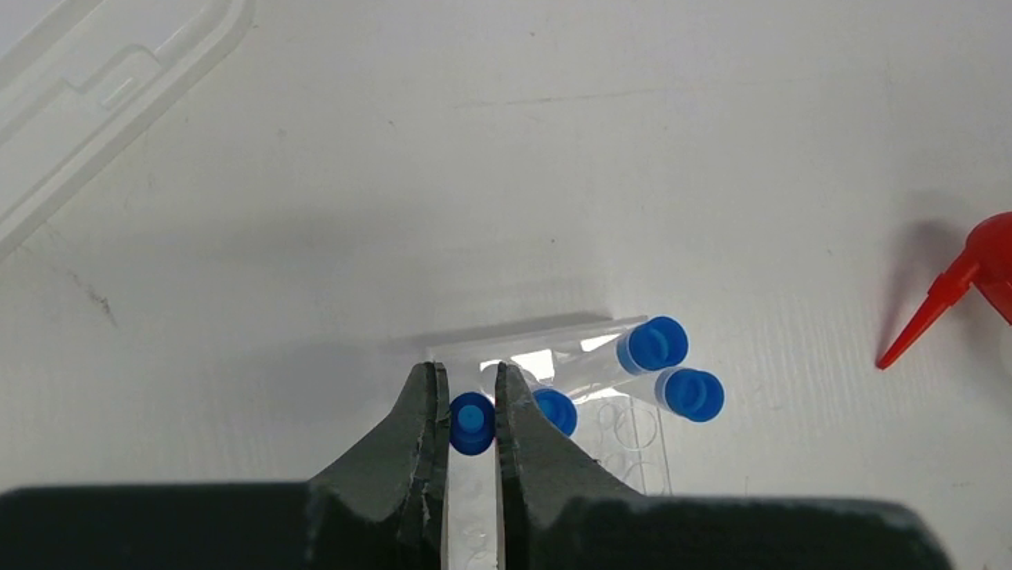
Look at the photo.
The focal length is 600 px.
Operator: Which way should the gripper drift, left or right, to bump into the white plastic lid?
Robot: Left
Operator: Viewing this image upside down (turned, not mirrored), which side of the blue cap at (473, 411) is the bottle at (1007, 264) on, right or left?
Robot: Left
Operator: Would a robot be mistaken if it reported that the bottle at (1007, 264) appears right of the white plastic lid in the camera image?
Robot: No
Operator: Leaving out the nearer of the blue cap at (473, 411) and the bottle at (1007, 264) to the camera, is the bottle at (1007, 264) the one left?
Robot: Yes
